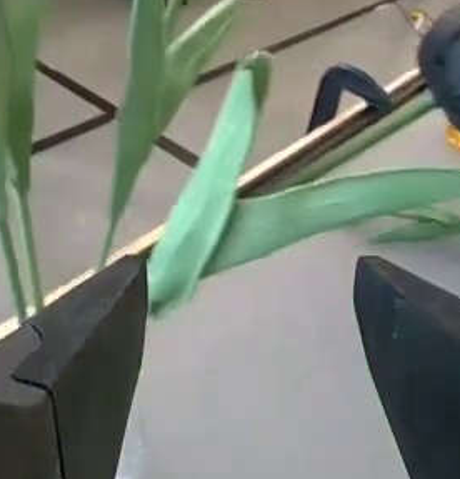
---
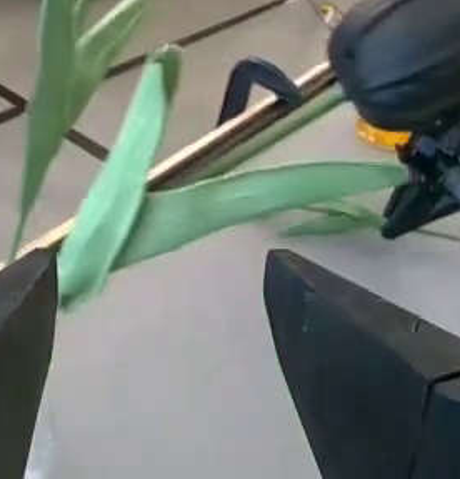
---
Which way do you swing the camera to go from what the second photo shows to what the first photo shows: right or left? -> Left
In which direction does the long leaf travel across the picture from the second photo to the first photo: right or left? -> Right
